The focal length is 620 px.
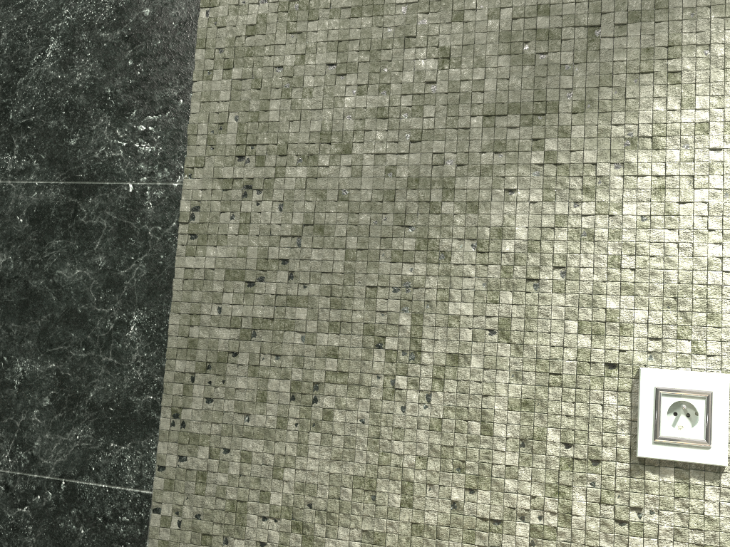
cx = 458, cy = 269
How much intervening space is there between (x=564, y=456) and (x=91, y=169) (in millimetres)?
1013

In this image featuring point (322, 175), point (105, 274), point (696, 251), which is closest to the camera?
point (696, 251)

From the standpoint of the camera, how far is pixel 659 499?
2.95 ft

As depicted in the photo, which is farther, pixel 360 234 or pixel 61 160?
pixel 61 160

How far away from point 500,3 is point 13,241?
1028 mm

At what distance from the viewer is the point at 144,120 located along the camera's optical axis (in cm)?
117

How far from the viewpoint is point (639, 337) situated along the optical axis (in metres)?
0.93

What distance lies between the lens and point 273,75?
1.12 m

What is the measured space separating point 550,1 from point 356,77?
350 mm

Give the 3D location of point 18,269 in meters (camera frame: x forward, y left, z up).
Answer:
(1.20, 0.85, 0.00)

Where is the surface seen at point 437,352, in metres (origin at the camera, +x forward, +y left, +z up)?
(0.99, 0.03, -0.13)

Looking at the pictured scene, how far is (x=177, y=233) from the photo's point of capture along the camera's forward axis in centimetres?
113

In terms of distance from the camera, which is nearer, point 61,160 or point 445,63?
point 445,63

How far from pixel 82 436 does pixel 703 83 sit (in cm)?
122

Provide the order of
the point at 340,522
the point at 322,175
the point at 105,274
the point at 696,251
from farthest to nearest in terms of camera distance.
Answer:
the point at 105,274 > the point at 322,175 > the point at 340,522 > the point at 696,251

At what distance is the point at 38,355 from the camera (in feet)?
3.84

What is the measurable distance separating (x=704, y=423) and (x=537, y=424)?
0.24 m

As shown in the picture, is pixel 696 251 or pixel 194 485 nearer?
pixel 696 251

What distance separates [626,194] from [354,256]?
450mm

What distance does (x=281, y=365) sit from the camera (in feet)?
3.45

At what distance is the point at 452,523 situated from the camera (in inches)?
37.8

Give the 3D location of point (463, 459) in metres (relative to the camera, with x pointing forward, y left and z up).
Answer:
(0.96, -0.01, -0.29)

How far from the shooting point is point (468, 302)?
3.25 feet
